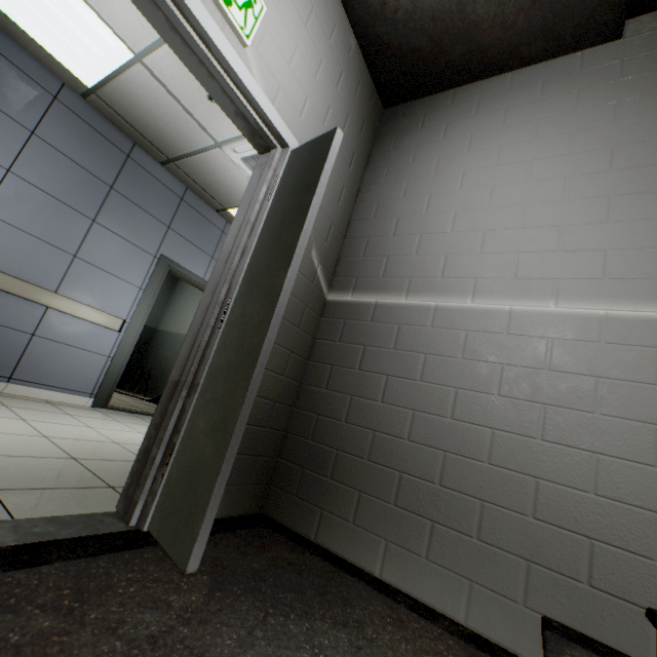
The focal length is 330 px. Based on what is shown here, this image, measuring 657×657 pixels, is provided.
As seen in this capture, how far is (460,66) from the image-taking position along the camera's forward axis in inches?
95.7

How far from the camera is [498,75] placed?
2420 mm

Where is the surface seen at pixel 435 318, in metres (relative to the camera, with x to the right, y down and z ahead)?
(0.64, -0.06, 1.97)

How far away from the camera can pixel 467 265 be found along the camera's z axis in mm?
1999

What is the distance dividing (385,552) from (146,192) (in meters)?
4.89

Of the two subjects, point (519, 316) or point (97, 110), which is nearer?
point (519, 316)

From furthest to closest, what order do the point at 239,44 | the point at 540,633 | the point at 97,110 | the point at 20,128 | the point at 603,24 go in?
the point at 97,110, the point at 20,128, the point at 603,24, the point at 239,44, the point at 540,633

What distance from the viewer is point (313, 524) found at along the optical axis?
1886 millimetres

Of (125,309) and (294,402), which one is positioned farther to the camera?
(125,309)

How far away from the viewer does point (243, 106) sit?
68.2 inches

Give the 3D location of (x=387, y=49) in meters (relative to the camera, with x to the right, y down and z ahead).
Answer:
(0.44, -2.09, 2.46)

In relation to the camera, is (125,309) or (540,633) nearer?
(540,633)

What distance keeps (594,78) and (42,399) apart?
5.58 metres

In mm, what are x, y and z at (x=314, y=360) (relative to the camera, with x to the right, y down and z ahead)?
(-97, 226, 2299)

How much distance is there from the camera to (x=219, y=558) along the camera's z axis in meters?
1.36

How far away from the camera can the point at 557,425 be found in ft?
4.92

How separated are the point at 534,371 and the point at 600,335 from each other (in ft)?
1.07

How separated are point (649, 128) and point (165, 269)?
5.02 m

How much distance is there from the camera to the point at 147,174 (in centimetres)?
441

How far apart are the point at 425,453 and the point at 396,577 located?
595 mm

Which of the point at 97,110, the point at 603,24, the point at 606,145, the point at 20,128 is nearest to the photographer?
the point at 606,145

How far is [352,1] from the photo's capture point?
2.24 meters

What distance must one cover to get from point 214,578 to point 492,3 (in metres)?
3.40
